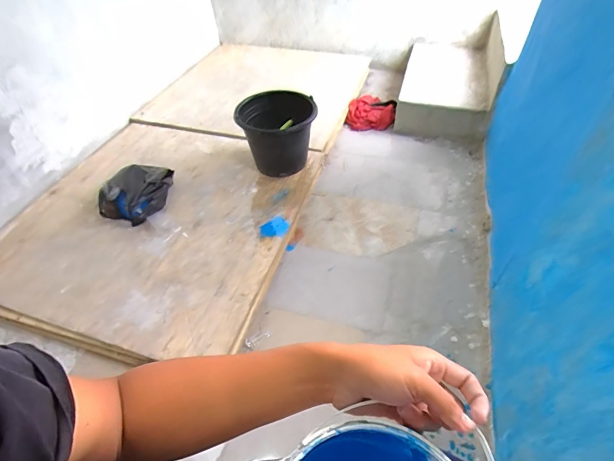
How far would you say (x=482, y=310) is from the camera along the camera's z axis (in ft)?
3.823

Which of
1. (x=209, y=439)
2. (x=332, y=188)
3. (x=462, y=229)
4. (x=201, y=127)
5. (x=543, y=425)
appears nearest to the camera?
(x=209, y=439)

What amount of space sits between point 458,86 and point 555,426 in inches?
61.62

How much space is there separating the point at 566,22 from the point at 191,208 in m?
1.333

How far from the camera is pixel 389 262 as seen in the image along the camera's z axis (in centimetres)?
131.2

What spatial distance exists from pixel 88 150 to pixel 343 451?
173.3 cm

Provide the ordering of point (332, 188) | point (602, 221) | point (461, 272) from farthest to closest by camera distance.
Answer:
1. point (332, 188)
2. point (461, 272)
3. point (602, 221)

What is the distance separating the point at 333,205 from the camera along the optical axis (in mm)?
1536

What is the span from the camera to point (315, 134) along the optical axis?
1.645 m

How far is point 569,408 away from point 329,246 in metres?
0.883

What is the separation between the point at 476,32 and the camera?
2018 millimetres

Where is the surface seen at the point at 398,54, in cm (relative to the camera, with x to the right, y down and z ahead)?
(57.6, -110.6, 224.8)

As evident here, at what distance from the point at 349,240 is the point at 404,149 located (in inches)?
26.85

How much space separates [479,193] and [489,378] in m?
0.820

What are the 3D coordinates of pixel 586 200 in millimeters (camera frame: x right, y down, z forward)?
(562, -60, 719)

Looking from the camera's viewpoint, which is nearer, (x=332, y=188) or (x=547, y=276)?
(x=547, y=276)

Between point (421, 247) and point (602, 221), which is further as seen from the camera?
point (421, 247)

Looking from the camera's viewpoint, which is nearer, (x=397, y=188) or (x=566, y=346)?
(x=566, y=346)

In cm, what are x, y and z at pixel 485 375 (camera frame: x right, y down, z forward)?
(51.7, 41.9, 103.4)

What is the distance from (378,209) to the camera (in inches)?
59.85

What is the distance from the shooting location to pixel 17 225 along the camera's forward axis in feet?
4.529

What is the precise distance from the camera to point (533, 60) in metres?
1.204

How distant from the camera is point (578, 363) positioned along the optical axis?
635 mm
